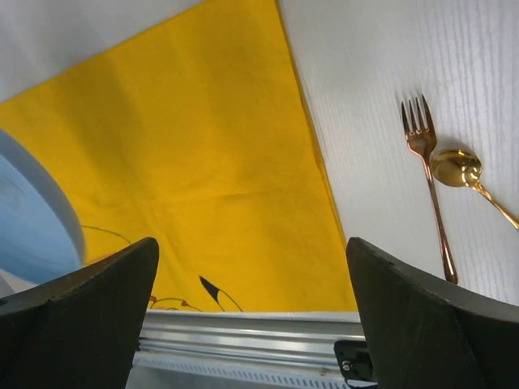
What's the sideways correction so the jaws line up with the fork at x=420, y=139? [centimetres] 15 cm right
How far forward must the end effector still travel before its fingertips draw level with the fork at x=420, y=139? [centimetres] 14 cm
